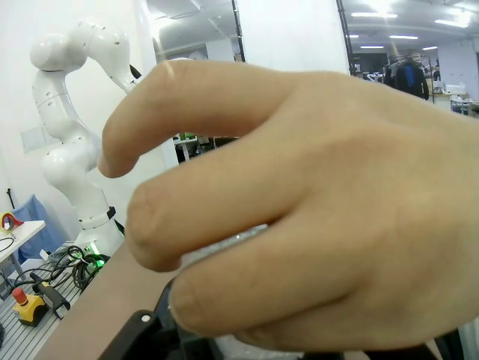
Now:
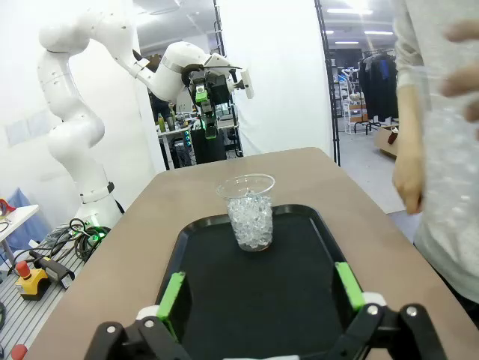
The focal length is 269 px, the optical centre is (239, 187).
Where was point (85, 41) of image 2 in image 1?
[80, 58]
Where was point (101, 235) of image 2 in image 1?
[100, 263]
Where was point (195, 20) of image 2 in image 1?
[217, 24]
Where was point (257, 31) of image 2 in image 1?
[277, 37]
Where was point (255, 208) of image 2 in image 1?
hidden
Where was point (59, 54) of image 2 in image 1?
[53, 72]
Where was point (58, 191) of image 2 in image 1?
hidden
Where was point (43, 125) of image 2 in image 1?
hidden
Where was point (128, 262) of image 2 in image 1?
[111, 313]
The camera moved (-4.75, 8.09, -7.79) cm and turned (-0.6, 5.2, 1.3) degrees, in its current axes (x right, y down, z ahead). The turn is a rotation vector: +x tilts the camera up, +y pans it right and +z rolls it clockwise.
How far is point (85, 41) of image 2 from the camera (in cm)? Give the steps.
Match in image 1: (80, 58)
Lens distortion: too large to triangulate
Depth by eye ~ 64.7 cm
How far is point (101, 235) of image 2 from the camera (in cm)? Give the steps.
Match in image 1: (100, 263)
Lens distortion: too large to triangulate
Depth by eye ~ 75.4 cm
